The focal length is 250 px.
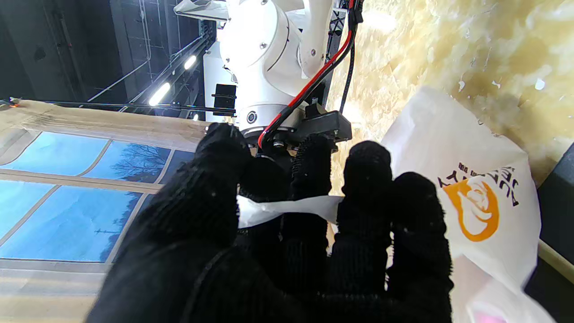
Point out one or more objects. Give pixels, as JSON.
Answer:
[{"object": "bag", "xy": [287, 207]}]

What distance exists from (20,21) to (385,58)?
12.482ft

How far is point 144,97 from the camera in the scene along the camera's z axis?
4478 mm

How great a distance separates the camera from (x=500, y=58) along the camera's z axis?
0.271 m

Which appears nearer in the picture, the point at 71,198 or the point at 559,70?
the point at 559,70

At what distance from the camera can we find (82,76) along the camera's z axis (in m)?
3.397

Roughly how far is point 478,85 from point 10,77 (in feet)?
12.567

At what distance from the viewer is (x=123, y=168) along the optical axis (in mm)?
791

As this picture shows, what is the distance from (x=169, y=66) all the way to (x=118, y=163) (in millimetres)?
4424

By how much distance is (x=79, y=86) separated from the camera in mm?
3365

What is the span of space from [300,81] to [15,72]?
372.6 centimetres

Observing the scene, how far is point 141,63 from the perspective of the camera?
14.281 ft

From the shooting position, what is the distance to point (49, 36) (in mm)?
2835

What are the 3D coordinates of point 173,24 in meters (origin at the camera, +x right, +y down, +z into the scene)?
(-1.914, -2.432, 4.199)

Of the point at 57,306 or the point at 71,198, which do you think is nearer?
the point at 57,306

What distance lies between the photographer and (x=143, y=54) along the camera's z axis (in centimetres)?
431.7

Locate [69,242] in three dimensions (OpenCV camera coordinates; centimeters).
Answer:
(-45.7, 16.3, 51.4)

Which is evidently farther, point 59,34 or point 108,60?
point 108,60
